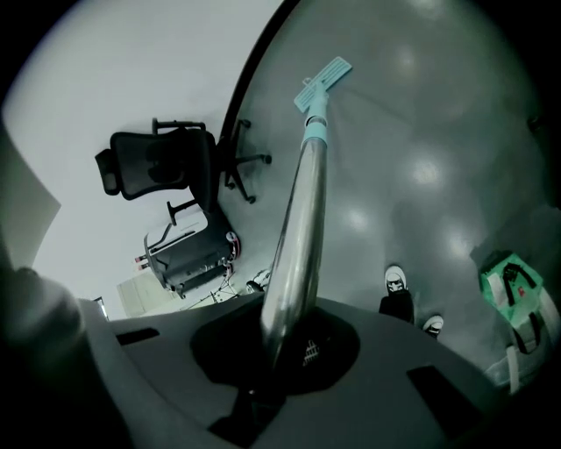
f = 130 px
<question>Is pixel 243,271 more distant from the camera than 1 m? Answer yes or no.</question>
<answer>Yes</answer>
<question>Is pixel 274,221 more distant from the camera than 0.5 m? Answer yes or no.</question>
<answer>Yes</answer>
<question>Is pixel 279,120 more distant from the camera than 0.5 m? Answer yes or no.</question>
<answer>Yes</answer>
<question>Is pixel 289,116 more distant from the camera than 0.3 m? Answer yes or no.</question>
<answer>Yes</answer>
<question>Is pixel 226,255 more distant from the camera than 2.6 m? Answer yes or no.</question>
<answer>No</answer>
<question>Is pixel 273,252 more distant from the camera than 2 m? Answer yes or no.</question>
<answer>No</answer>
